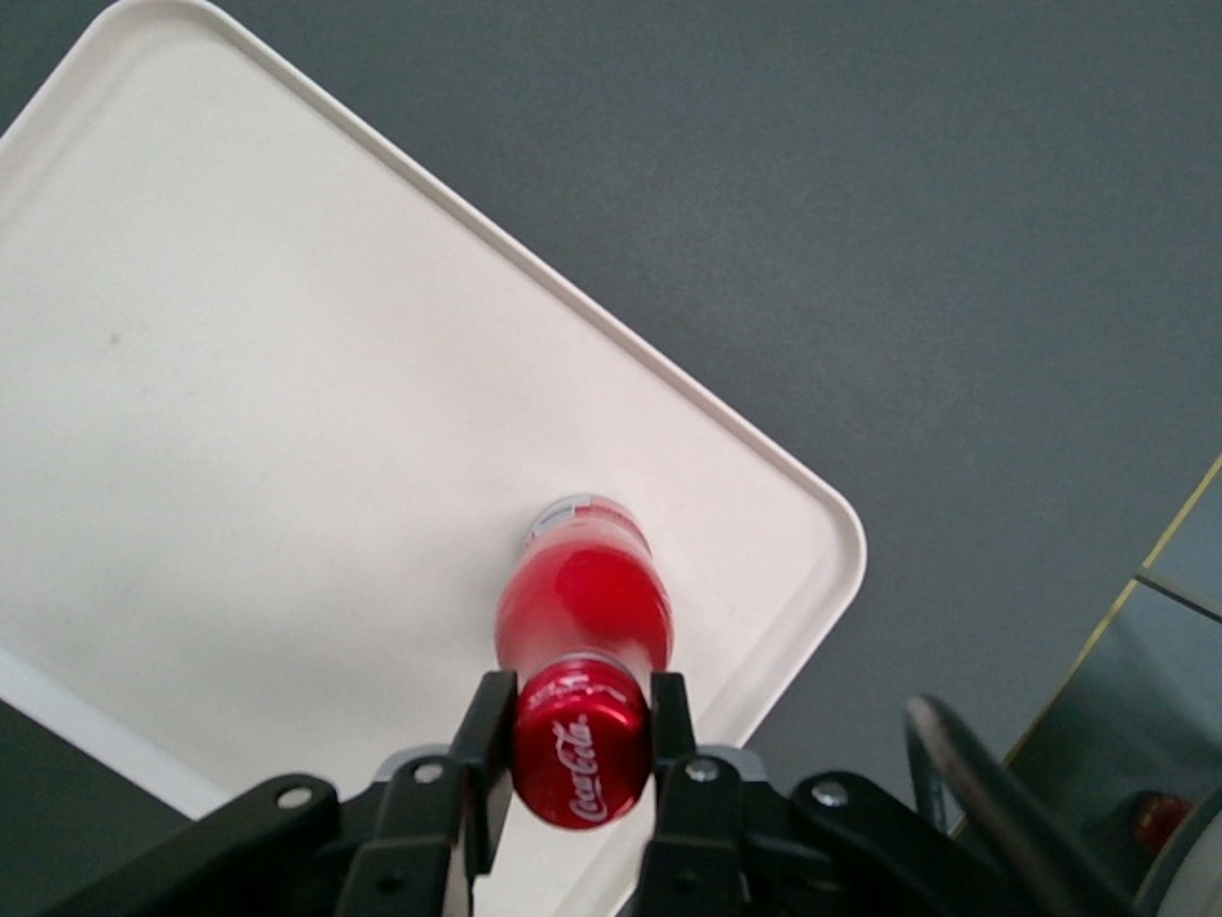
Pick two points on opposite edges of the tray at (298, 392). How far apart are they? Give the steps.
Physical span ≈ 26.3 cm
Edges: (115, 768), (522, 247)
Span in the image = √((522 − 115)² + (768 − 247)²) = 661 px
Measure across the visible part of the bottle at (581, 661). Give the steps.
Physical span ≈ 4.2 cm
Edges: (499, 661), (667, 661)
Span in the image = 667 − 499 = 168 px
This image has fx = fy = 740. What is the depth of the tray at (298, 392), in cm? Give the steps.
Depth = focal length × physical span / span in the image = 740 × 26.3 / 661 = 29.4 cm
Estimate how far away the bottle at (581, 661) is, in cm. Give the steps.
Depth = focal length × physical span / span in the image = 740 × 4.2 / 168 = 18.5 cm
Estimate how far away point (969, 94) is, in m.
0.321
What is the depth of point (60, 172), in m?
0.276
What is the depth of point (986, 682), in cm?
33.8
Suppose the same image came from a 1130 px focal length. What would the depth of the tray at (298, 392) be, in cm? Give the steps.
Depth = focal length × physical span / span in the image = 1130 × 26.3 / 661 = 45.0 cm
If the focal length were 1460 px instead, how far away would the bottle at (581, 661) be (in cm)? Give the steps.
Depth = focal length × physical span / span in the image = 1460 × 4.2 / 168 = 36.5 cm
